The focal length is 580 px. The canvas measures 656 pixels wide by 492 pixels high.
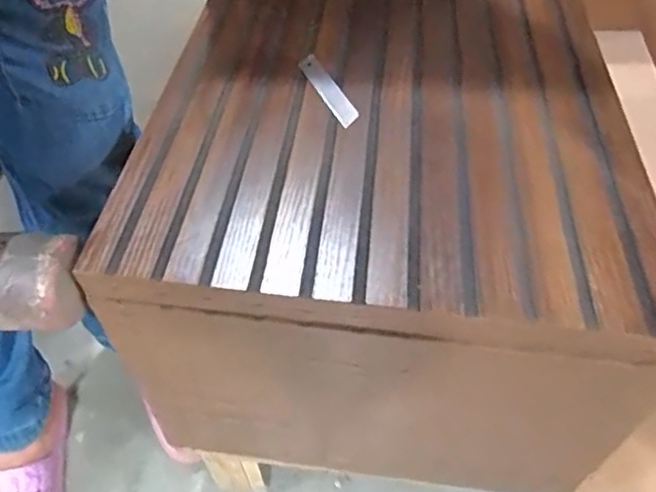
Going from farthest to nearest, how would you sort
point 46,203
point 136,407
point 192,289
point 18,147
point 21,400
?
point 136,407 → point 21,400 → point 46,203 → point 18,147 → point 192,289

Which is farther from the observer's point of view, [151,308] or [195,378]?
[195,378]

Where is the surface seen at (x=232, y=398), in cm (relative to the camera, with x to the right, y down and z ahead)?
(-7.9, 11.9, 48.2)

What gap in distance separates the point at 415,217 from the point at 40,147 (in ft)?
1.014

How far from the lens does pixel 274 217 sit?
0.395m

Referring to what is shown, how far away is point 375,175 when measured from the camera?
0.418 meters

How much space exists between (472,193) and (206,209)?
0.183 metres

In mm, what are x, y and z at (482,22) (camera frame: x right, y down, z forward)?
(140, -208, 528)

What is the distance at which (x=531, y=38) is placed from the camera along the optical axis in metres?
0.517

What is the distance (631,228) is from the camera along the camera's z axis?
39.0 cm

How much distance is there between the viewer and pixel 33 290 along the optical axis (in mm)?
366

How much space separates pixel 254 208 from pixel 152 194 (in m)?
0.077

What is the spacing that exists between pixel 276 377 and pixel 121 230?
0.175 metres

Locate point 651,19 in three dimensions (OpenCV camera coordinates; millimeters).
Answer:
(144, -104, 267)

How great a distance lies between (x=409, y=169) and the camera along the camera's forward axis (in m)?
0.419

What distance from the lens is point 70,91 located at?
0.425 m

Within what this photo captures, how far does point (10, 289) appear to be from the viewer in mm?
365

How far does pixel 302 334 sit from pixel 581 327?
0.188 metres

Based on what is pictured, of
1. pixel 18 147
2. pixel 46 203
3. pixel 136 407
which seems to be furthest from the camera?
pixel 136 407

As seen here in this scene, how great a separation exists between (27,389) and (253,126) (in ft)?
1.343

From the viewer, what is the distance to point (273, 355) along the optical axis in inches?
17.99

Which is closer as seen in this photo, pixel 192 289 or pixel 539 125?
pixel 192 289

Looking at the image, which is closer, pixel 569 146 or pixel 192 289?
pixel 192 289
